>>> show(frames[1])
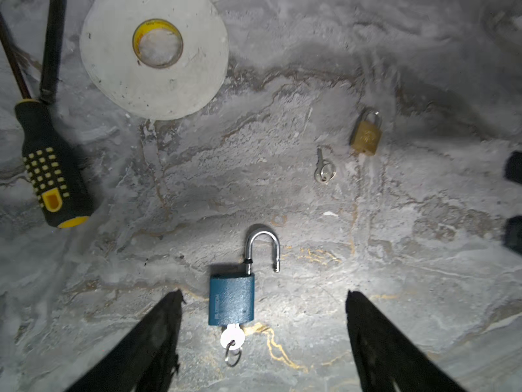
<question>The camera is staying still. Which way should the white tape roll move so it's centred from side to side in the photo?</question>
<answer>right</answer>
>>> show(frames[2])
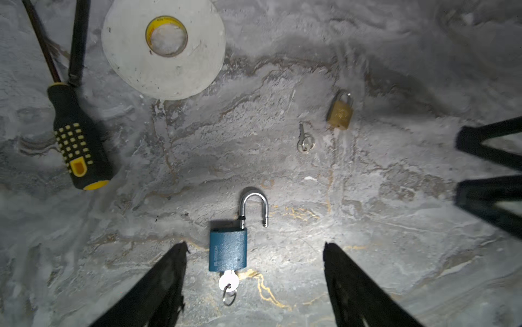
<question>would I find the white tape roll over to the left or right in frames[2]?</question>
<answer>left</answer>
